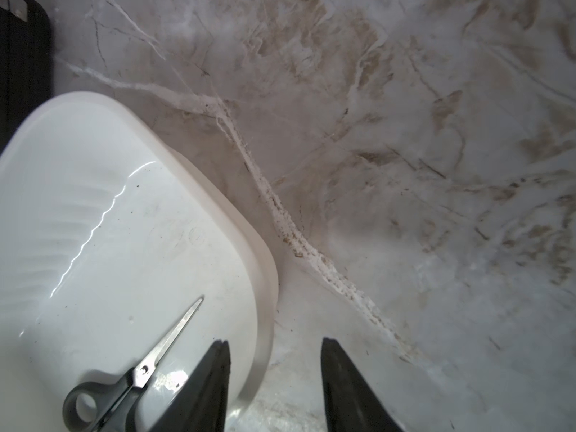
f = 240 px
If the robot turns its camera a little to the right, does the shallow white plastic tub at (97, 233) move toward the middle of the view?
no

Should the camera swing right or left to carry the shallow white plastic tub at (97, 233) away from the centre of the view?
right

